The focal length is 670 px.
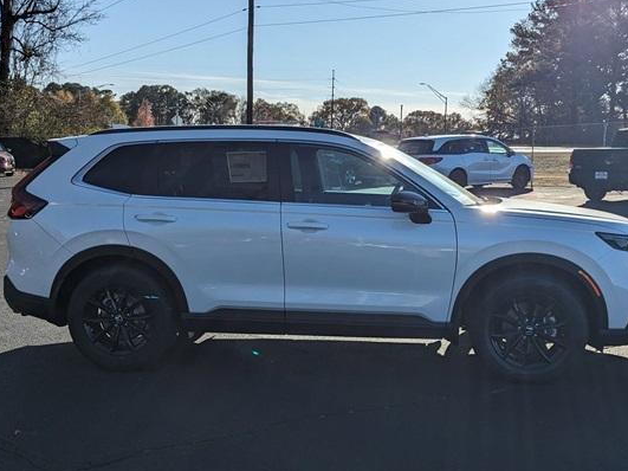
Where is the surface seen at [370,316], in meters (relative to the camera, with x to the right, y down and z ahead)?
(0.41, 0.58, 4.83)

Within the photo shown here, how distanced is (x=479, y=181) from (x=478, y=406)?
16.5 metres

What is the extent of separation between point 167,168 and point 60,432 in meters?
2.05

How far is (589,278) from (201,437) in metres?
2.84

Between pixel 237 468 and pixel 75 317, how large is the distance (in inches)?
83.0

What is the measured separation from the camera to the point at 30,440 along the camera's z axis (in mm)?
3987

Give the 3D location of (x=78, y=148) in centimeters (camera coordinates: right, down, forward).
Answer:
(-182, -67, 526)

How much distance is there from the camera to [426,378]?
5.00 meters

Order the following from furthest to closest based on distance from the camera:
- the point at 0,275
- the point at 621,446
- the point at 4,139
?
the point at 4,139 > the point at 0,275 > the point at 621,446

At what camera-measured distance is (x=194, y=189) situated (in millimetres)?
5079

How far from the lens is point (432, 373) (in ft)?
16.7

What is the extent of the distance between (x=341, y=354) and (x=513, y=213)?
6.01ft

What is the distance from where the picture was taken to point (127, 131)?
17.6 feet

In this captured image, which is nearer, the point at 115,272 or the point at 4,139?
the point at 115,272

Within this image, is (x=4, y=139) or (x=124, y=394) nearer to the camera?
(x=124, y=394)

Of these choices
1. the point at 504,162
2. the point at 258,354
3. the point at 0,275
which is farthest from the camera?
the point at 504,162

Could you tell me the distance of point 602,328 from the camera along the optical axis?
4711 mm

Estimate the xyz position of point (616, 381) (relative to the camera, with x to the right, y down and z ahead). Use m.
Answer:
(2.23, 1.08, 4.89)

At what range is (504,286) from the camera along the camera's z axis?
4.73m

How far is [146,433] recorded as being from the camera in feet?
13.4

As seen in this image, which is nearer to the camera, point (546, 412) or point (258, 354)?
point (546, 412)

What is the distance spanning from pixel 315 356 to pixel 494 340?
149 cm

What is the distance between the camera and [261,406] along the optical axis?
4487 mm
